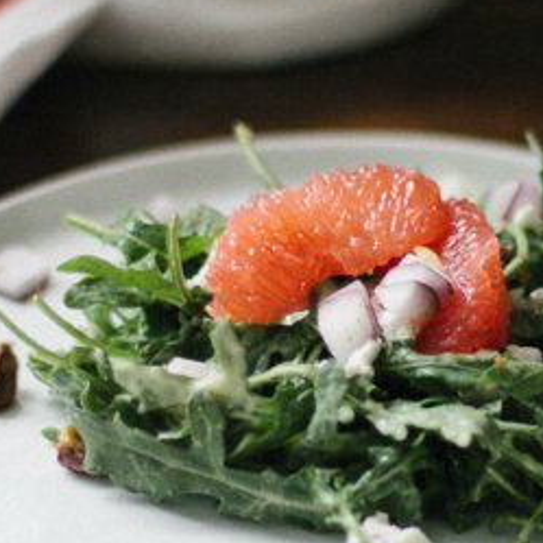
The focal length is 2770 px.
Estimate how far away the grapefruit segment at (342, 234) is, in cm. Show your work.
Edge pixels: (207, 290), (435, 182)
Actual span ~ 5.3 cm
Span in pixels = sqrt((435 - 207)**2 + (290 - 182)**2) = 252 px
Depth = focal length * actual span / span in pixels = 2770 * 5.3 / 252 = 58.3 cm
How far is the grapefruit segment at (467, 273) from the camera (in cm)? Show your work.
Edge pixels: (468, 201), (438, 354)
Actual span ~ 3.3 cm
Span in pixels = sqrt((468 - 438)**2 + (354 - 201)**2) = 156 px
Depth = focal length * actual span / span in pixels = 2770 * 3.3 / 156 = 58.6 cm
